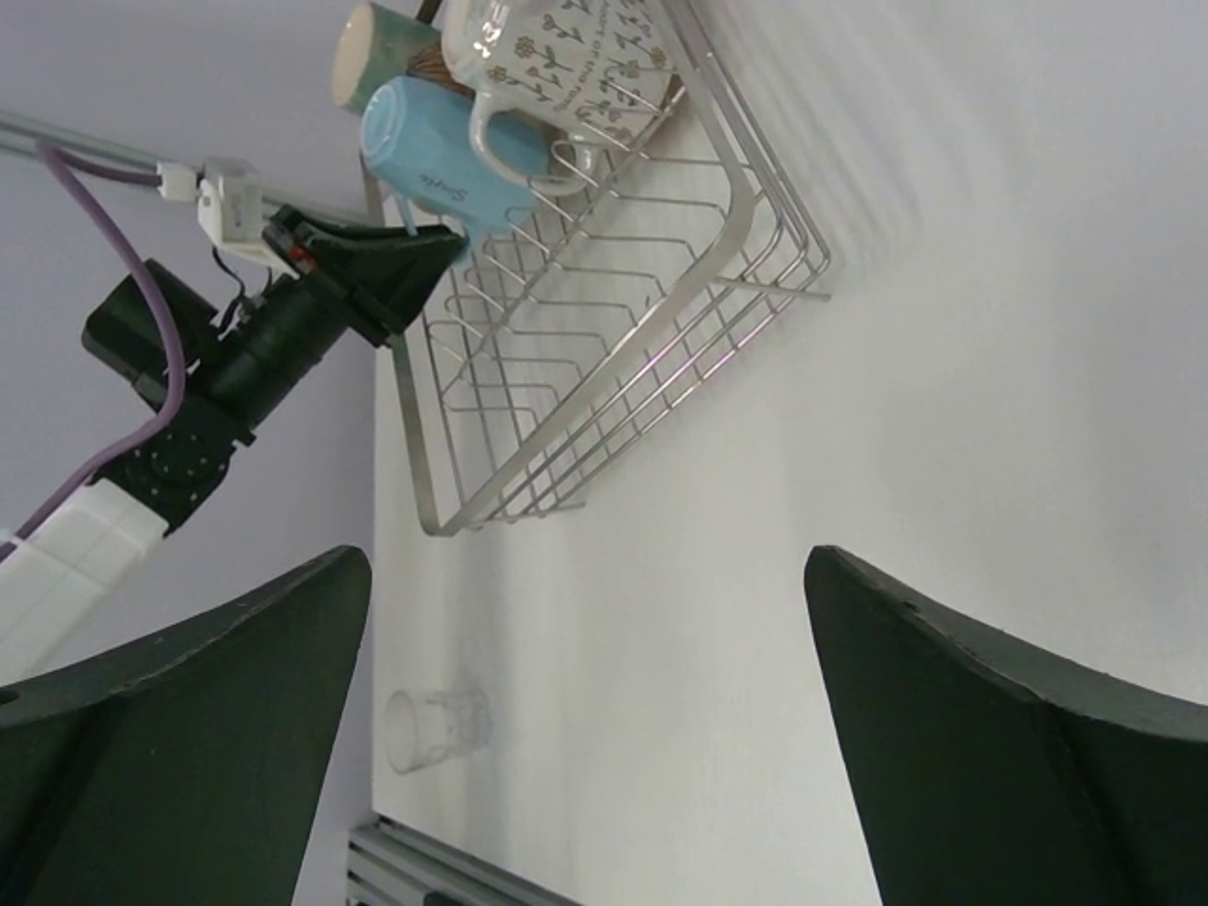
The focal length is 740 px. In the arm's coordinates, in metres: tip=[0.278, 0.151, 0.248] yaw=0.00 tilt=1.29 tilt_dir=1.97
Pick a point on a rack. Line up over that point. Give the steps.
Rack: at (586, 321)
Spot straight below the gripper: (1060, 590)
Gap right in the image ~ -0.298 m
Gap up in the image ~ 0.207 m
Image right, in the arm's axes = (cos(yaw), sin(yaw)) = (cos(0.00), sin(0.00)) = (1.000, 0.000)
Image up, in the arm's axes = (-sin(yaw), cos(yaw)) = (0.000, 1.000)
Move = gap right * image right + gap up * image up = -0.298 * (1.000, 0.000) + 0.207 * (0.000, 1.000) = (-0.298, 0.207) m
New position = tip + move = (0.278, 0.151) + (-0.298, 0.207) = (-0.020, 0.358) m
Length of the move = sqrt((-0.298)**2 + 0.207**2) = 0.363 m
Lined up before moving (within 0.02 m)? 0.363 >= 0.02, so no
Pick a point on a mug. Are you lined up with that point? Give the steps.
Mug: at (580, 65)
Spot straight below the gripper: (1060, 590)
Gap right in the image ~ -0.181 m
Gap up in the image ~ 0.305 m
Image right, in the arm's axes = (cos(yaw), sin(yaw)) = (cos(0.00), sin(0.00)) = (1.000, 0.000)
Image up, in the arm's axes = (-sin(yaw), cos(yaw)) = (0.000, 1.000)
Move = gap right * image right + gap up * image up = -0.181 * (1.000, 0.000) + 0.305 * (0.000, 1.000) = (-0.181, 0.305) m
New position = tip + move = (0.278, 0.151) + (-0.181, 0.305) = (0.097, 0.456) m
Length of the move = sqrt((-0.181)**2 + 0.305**2) = 0.355 m
Lined up (within 0.02 m)? 0.355 >= 0.02, so no
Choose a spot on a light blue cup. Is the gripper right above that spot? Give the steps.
Light blue cup: at (418, 150)
Spot straight below the gripper: (1060, 590)
Gap right in the image ~ -0.287 m
Gap up in the image ~ 0.284 m
Image right, in the arm's axes = (cos(yaw), sin(yaw)) = (cos(0.00), sin(0.00)) = (1.000, 0.000)
Image up, in the arm's axes = (-sin(yaw), cos(yaw)) = (0.000, 1.000)
Move = gap right * image right + gap up * image up = -0.287 * (1.000, 0.000) + 0.284 * (0.000, 1.000) = (-0.287, 0.284) m
New position = tip + move = (0.278, 0.151) + (-0.287, 0.284) = (-0.009, 0.435) m
Length of the move = sqrt((-0.287)**2 + 0.284**2) = 0.404 m
Lined up (within 0.02 m)? 0.404 >= 0.02, so no
